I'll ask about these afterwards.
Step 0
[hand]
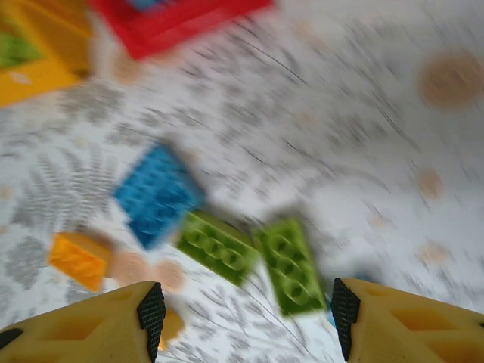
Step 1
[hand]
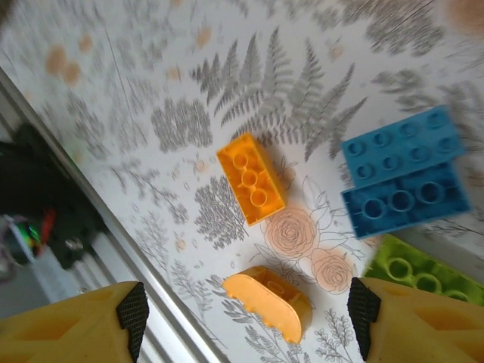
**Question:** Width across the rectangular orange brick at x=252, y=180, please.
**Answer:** 1.4 inches

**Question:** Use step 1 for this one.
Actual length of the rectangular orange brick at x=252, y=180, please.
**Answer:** 2.5 inches

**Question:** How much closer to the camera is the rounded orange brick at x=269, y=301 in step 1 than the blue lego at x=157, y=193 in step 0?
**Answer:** 1.8 inches

